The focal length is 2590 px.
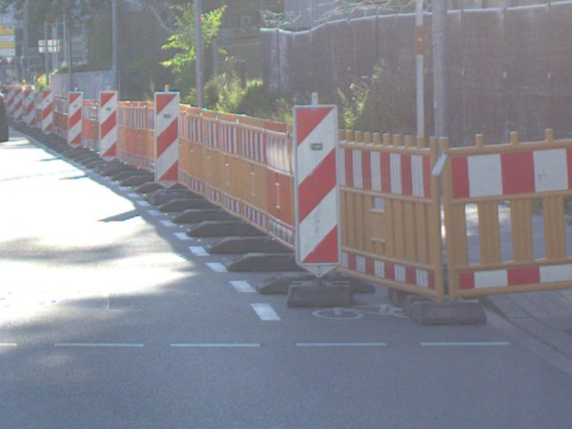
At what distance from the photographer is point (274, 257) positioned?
20074mm

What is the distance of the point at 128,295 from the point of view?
17.9 meters

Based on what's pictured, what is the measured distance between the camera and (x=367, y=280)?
57.5ft

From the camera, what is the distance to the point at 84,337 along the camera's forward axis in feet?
50.4

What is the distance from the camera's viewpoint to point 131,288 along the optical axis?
61.7 ft

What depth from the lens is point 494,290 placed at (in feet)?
52.0

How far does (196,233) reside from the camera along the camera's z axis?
24867 millimetres

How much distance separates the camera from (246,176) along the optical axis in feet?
85.3

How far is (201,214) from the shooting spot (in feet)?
86.7

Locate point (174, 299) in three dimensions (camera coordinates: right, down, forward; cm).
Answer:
(-76, 58, 1768)
